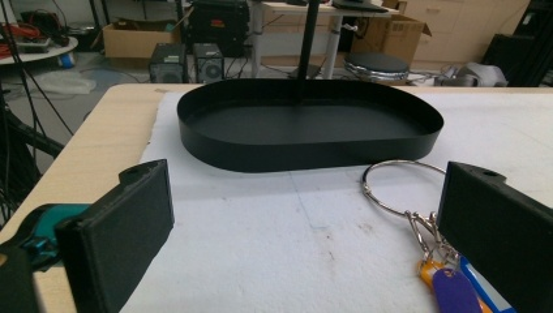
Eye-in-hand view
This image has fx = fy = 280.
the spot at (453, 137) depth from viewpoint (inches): 13.8
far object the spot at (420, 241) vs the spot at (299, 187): spot at (299, 187)
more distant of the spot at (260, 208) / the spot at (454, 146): spot at (454, 146)
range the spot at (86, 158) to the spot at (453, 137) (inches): 16.2
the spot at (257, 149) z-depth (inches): 9.5
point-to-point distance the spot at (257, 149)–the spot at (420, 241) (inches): 5.6
